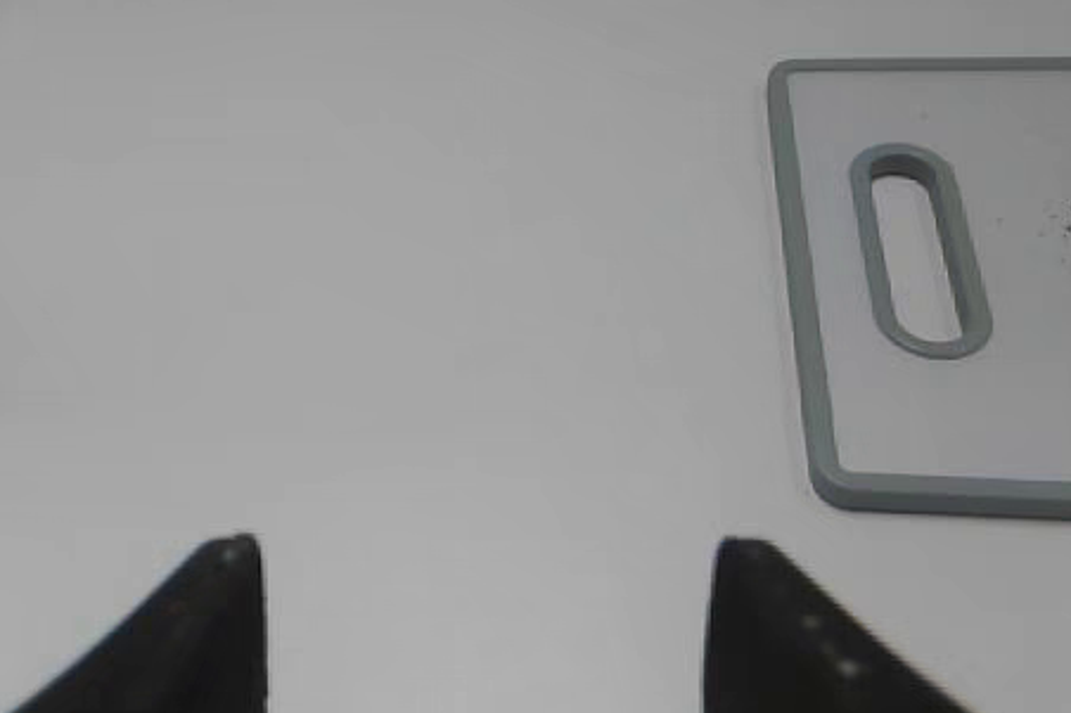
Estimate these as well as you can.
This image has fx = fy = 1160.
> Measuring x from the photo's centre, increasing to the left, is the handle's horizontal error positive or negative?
negative
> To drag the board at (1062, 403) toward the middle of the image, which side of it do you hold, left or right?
left
